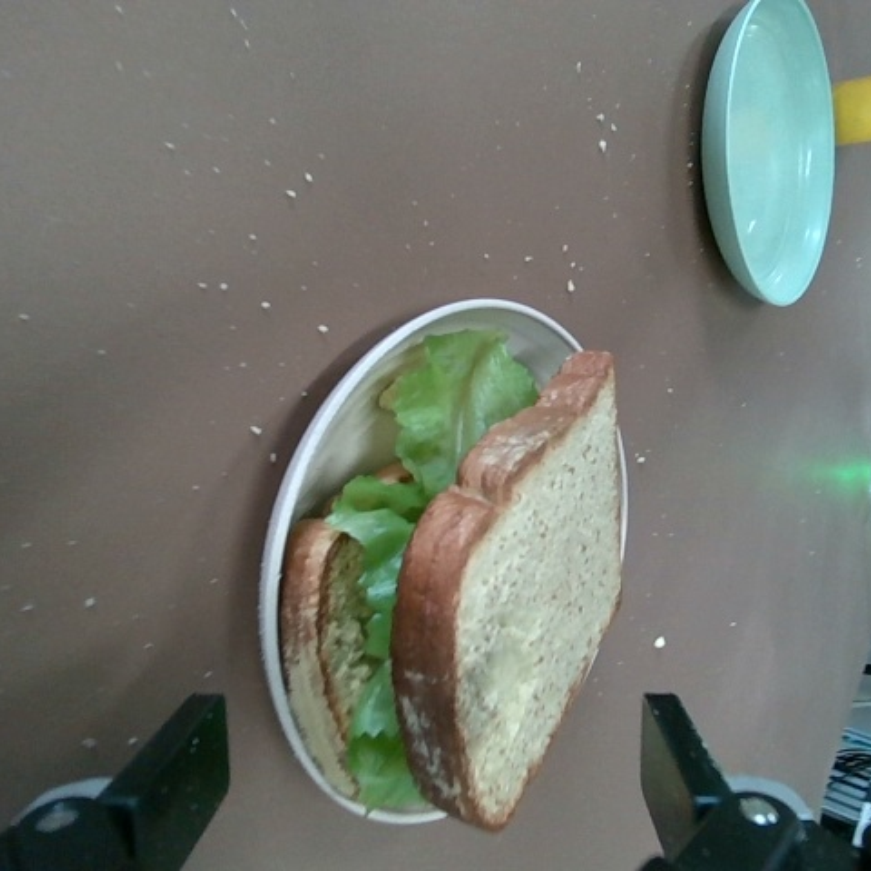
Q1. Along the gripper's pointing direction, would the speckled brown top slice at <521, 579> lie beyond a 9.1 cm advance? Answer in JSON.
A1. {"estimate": false}

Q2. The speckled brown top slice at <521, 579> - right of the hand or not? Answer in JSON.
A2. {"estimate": true}

